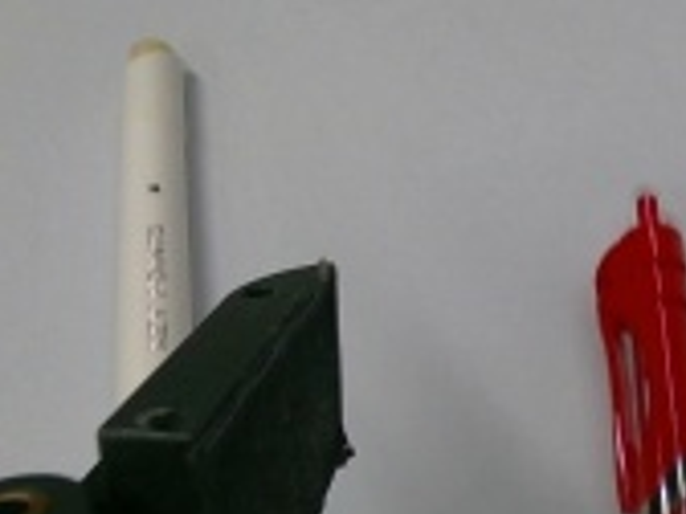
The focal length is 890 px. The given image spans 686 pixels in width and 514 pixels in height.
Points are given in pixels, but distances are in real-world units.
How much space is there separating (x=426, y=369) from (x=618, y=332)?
34mm

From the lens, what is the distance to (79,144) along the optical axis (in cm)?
21.8

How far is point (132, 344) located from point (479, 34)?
0.101 m

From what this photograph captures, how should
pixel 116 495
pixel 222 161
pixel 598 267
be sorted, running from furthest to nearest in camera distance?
pixel 222 161 → pixel 598 267 → pixel 116 495

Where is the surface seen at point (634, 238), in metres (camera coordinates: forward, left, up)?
(0.153, -0.052, 0.003)

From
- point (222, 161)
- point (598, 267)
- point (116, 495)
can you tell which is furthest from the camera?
point (222, 161)

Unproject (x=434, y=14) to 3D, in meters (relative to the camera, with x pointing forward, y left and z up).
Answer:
(0.211, -0.022, 0.058)

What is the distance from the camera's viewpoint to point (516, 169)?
17.7cm

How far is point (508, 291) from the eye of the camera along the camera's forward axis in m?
0.161

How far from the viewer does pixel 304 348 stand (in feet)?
0.291

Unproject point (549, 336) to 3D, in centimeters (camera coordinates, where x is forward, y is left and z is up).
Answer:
(15.4, -3.6, -1.4)

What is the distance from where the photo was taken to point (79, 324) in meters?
0.186

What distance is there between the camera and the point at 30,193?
0.696ft

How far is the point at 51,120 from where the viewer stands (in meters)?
0.225

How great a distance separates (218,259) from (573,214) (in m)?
0.071

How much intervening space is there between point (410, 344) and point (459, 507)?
0.106ft

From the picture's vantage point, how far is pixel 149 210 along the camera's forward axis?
0.184 m

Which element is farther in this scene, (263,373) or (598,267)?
(598,267)

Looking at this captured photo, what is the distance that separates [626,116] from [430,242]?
0.162 feet

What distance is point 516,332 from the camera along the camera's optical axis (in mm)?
156

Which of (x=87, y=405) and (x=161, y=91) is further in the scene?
(x=161, y=91)

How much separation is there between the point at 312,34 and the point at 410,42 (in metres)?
0.025

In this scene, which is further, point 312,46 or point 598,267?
point 312,46
